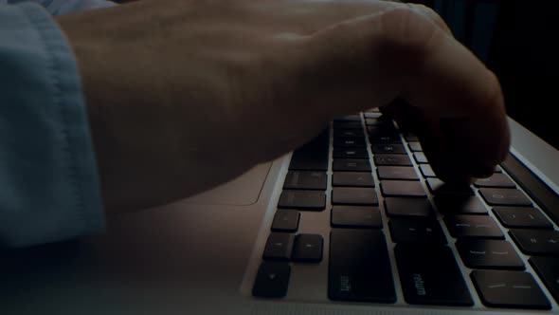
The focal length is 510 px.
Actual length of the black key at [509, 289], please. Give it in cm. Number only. 1.8
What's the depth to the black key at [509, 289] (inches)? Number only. 4.5
